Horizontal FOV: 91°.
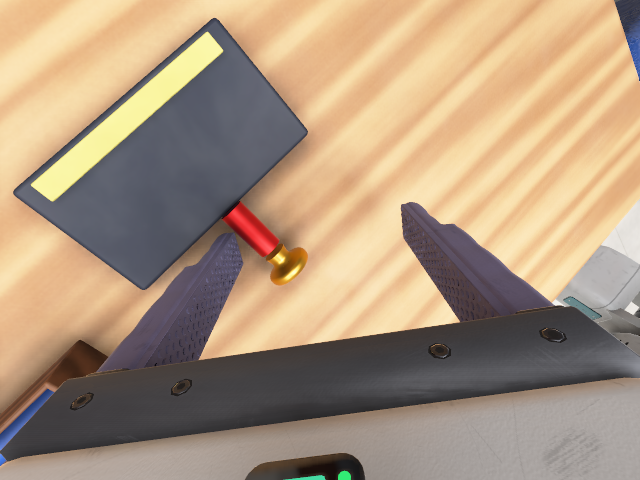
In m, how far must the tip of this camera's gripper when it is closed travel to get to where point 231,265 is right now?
0.059

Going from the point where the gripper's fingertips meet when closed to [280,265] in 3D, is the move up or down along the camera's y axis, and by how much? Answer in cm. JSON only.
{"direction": "down", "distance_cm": 1.9}

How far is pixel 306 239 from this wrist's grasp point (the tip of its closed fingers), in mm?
25

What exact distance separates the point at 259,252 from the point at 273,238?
1.2 cm

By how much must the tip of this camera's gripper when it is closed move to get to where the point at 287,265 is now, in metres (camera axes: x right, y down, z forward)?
(-0.020, 0.019, -0.010)

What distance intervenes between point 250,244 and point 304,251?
35 millimetres

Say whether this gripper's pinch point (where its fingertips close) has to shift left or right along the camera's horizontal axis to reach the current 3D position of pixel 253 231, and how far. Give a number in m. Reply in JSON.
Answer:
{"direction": "left", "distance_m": 0.039}

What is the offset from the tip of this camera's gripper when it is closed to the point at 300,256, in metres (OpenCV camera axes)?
(-0.012, 0.014, -0.009)

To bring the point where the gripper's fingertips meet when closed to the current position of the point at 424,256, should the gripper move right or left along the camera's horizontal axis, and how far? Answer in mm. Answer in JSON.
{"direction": "right", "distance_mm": 54}

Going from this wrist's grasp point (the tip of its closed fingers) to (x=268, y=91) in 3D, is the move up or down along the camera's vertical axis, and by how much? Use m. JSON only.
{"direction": "up", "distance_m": 0.085}

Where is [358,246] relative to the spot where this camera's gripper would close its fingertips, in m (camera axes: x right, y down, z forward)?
(0.030, 0.008, 0.038)

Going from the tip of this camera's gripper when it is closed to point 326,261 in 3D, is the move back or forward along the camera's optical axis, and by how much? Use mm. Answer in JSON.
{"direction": "forward", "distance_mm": 31}

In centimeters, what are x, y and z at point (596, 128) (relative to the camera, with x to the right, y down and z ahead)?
(27.1, -10.9, 31.0)

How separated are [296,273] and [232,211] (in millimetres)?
53

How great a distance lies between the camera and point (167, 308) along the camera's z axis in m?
0.127

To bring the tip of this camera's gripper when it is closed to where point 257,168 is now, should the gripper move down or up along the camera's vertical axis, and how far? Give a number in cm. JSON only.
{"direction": "up", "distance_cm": 4.0}

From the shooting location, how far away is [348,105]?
22.3cm

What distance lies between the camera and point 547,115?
28.6cm

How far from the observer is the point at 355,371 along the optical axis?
0.222 ft

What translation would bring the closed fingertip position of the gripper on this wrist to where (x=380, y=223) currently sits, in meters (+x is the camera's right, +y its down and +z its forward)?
(0.048, -0.010, 0.041)
